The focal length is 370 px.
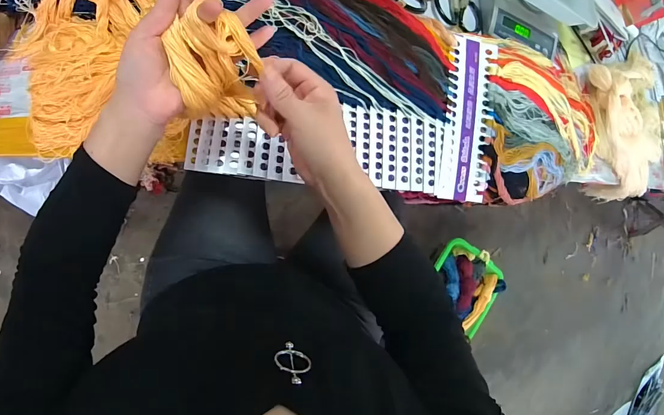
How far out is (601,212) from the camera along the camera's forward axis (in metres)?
1.806

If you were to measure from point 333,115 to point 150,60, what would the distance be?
0.160 m

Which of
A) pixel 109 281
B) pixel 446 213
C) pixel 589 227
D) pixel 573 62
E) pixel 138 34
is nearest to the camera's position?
pixel 138 34

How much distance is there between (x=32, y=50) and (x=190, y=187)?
14.10 inches

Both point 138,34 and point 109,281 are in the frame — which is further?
point 109,281

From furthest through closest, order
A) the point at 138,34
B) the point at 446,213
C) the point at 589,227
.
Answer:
the point at 589,227 > the point at 446,213 > the point at 138,34

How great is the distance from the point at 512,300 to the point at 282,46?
5.086 ft

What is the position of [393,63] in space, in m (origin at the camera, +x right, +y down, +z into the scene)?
(0.088, -0.194, 0.472)

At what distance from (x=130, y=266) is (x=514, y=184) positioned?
1.080 meters

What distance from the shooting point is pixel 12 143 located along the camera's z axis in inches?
15.94

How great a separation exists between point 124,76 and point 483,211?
1385 millimetres

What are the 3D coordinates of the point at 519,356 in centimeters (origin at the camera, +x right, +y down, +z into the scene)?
(96.1, 74.6, 157.6)

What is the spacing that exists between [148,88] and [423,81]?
1.196 ft

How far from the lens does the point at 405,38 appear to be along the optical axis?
1.539 feet

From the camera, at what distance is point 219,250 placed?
567mm

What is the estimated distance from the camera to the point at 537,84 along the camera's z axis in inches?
20.82

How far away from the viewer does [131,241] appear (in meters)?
1.033

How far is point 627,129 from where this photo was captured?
67.2cm

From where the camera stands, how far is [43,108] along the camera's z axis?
0.376m

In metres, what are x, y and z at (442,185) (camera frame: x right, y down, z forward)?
(0.161, -0.030, 0.519)

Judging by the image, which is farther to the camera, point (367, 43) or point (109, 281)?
point (109, 281)

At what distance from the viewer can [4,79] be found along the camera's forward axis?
1.258 ft
